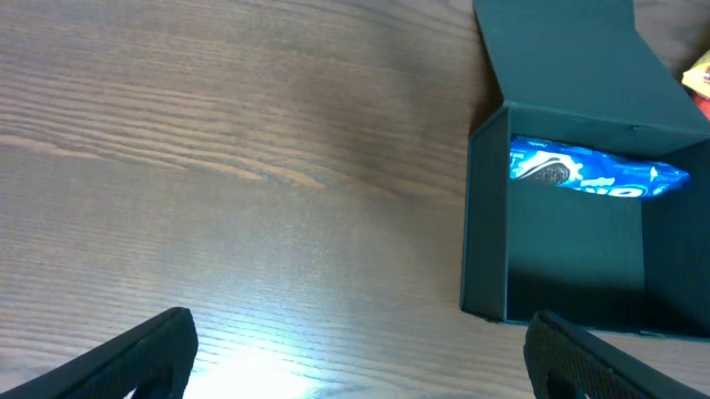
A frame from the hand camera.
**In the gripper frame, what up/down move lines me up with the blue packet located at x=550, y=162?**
down by 1.7 in

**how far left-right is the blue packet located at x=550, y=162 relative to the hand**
right by 7.1 in

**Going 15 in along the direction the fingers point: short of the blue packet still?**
no

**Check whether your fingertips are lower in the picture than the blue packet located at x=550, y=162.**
yes

